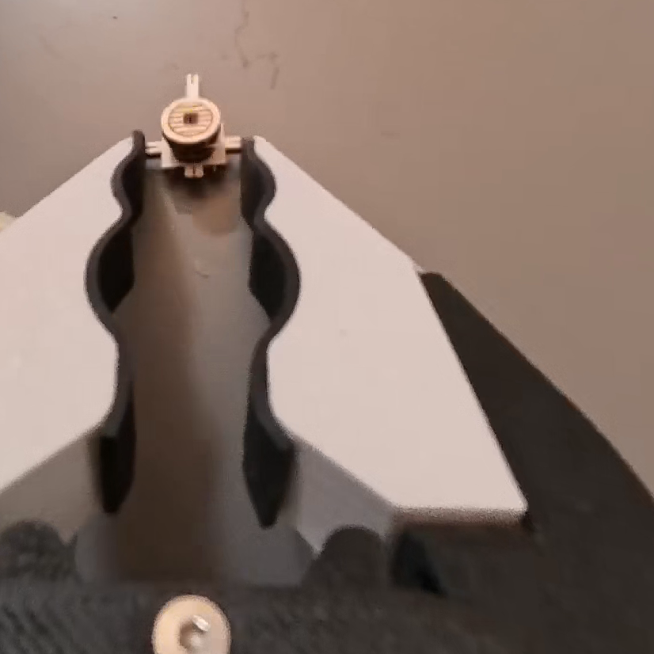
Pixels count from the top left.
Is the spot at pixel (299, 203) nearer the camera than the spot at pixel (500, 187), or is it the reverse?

the spot at pixel (299, 203)

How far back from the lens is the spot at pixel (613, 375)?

16.7 cm

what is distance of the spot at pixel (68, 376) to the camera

7.5 cm

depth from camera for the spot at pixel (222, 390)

15.1 cm

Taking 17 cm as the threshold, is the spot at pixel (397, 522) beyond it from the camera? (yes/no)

no

